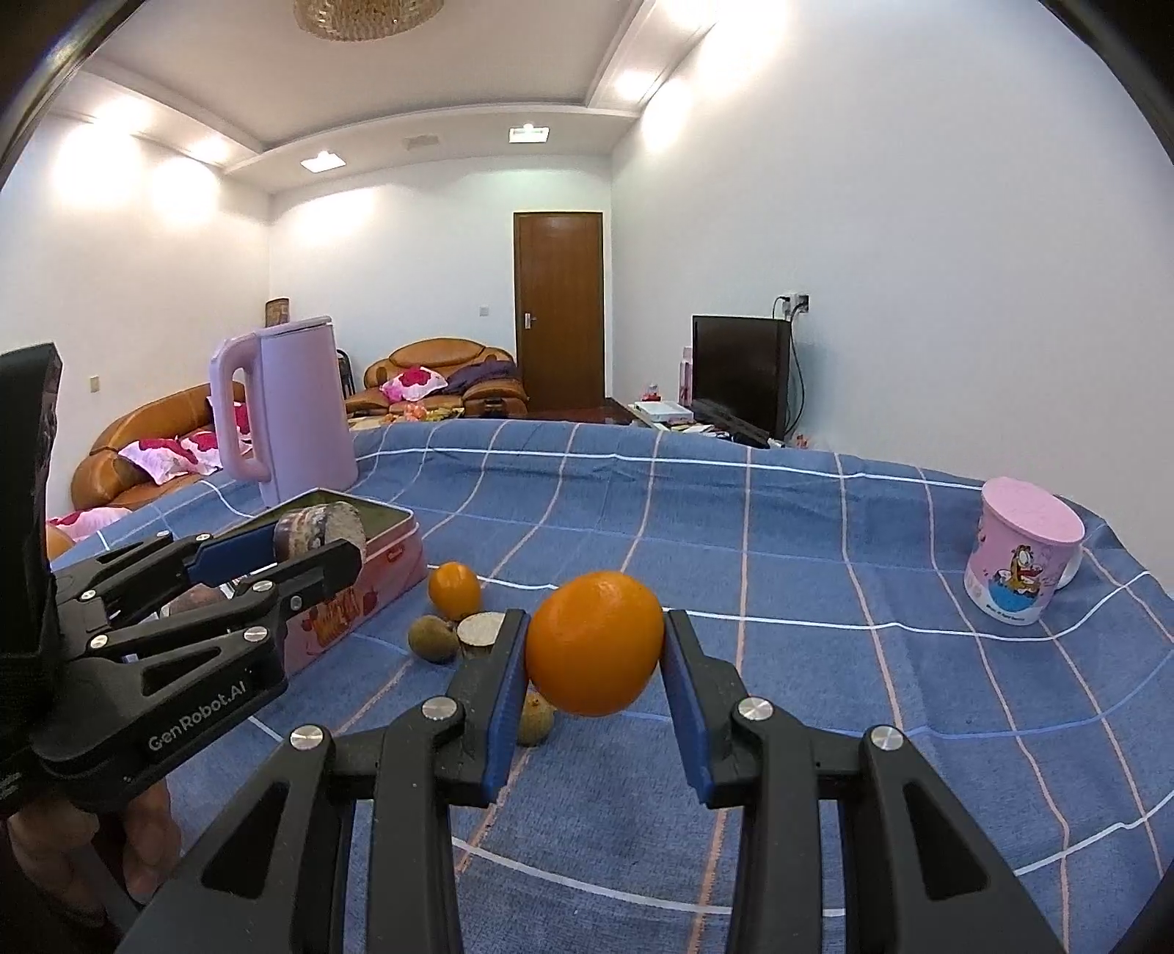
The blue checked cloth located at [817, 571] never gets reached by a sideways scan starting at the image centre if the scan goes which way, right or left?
left
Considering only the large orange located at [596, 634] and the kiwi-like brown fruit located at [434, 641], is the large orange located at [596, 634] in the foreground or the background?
the foreground
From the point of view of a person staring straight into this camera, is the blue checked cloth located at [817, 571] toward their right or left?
left
